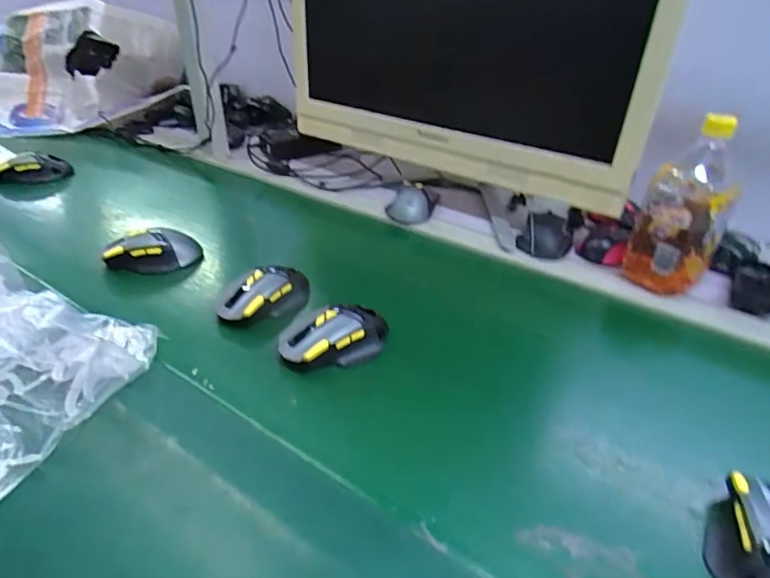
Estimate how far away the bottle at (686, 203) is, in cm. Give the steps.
Edge pixels: (724, 114), (651, 292)
True size ≈ 22.8 cm
Apparent size = √((724 - 651)² + (292 - 114)²) = 192 px
Focal length ≈ 490 px
Depth = focal length · true size / apparent size = 490 · 22.8 / 192 = 58.2 cm
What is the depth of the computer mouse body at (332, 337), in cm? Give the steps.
Edge pixels: (277, 343), (388, 330)
True size ≈ 11.5 cm
Apparent size = √((388 - 277)² + (343 - 330)²) = 112 px
Depth = focal length · true size / apparent size = 490 · 11.5 / 112 = 50.3 cm
